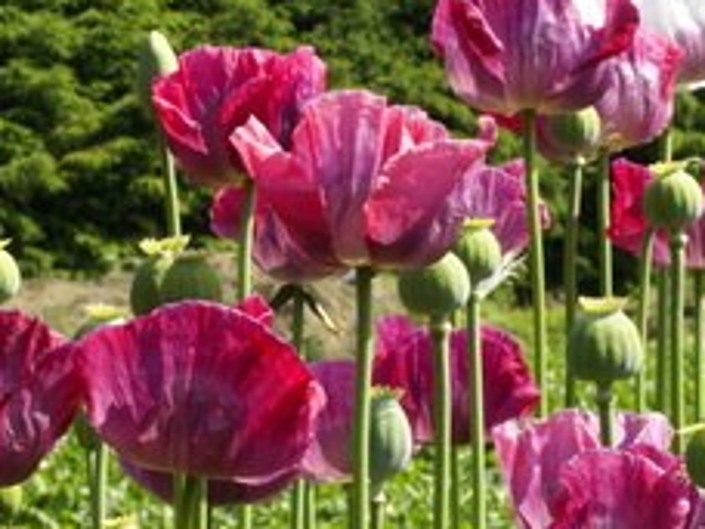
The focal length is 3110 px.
**Question:** What's the depth to the green seed pod at pixel <388, 437>? Measure in feet. Roughly is fine. Number only.
**Answer:** 4

